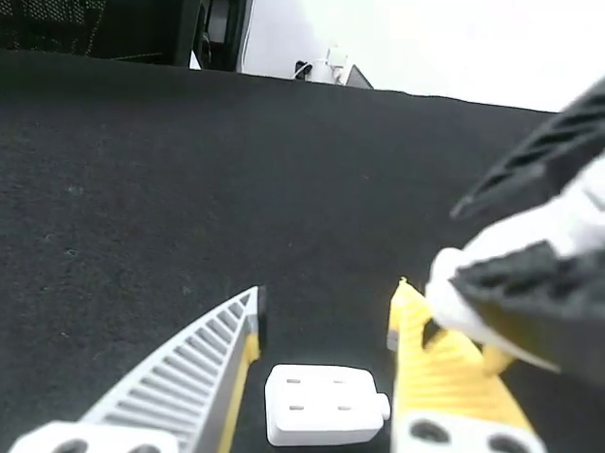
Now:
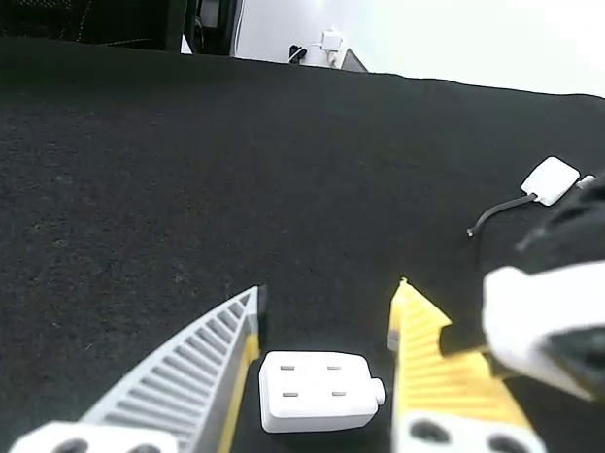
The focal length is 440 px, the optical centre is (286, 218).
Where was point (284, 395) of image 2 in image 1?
[290, 408]
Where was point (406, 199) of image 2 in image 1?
[410, 214]
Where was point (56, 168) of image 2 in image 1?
[68, 179]
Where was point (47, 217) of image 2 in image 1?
[58, 228]
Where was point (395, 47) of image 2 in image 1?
[400, 63]
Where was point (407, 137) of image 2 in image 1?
[411, 152]
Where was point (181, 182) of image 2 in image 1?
[189, 195]
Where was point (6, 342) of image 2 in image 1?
[16, 351]
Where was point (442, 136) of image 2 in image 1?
[446, 152]
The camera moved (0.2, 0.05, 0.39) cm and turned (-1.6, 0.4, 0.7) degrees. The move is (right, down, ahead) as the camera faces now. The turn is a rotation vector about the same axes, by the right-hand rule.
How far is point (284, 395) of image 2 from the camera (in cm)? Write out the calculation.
Same point in image 1: (290, 408)
Lens distortion: small
With the camera's turn undone = (290, 408) rotated by (1.6, -0.4, -0.7) degrees = (289, 394)
Disparity in x = 289 − 284 = 5 px, too small to triangulate
Depth by eye ≈ 18.6 cm
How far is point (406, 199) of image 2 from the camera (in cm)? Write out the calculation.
Same point in image 1: (410, 214)
Lens distortion: small
With the camera's turn undone = (410, 214) rotated by (1.6, -0.4, -0.7) degrees = (407, 200)
Disparity in x = 407 − 406 = 1 px, too small to triangulate
Depth by eye ≈ 33.6 cm
